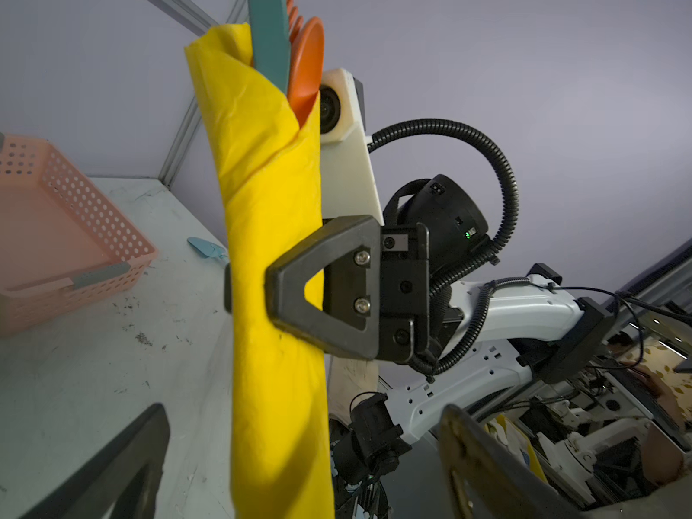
Q: how far ahead of the gripper tips is the utensils seen at (x=306, y=63) along its axis
(Unit: millimeters) Answer in JSON.
A: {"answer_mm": 67}
Q: how far is the napkin seen at (x=273, y=180) in front of gripper along the direction its pointing
(Unit: millimeters) Answer in JSON.
A: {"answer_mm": 34}
Q: Give the lateral move that would center the gripper on the napkin seen at (x=273, y=180). (Unit: millimeters) Answer in JSON. Count right as positive.
A: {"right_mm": -10}
Q: Self-check: in my camera frame, up or down to aim at the utensils seen at (x=306, y=63)? Answer in JSON.
A: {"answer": "up"}
Q: For pointing straight at the napkin seen at (x=273, y=180), is the needed shift up or down in the camera frame? Answer in JSON.
A: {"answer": "up"}
